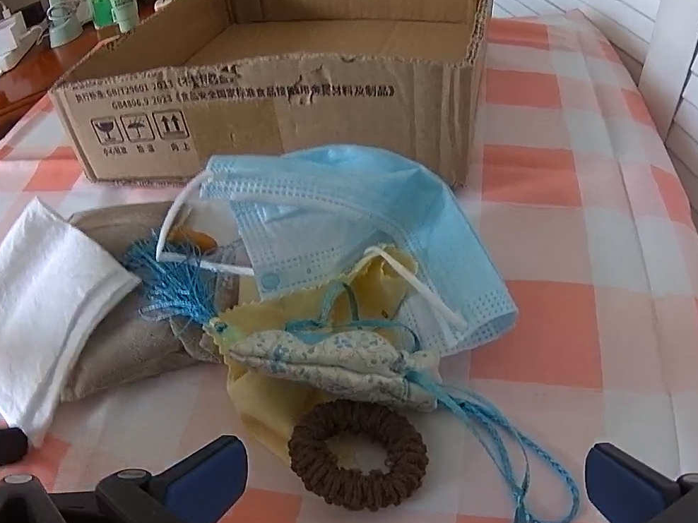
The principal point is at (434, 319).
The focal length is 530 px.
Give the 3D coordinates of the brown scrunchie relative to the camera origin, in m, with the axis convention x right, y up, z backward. (-0.022, -0.056, -0.168)
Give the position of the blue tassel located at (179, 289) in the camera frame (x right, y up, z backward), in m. (-0.103, 0.014, -0.208)
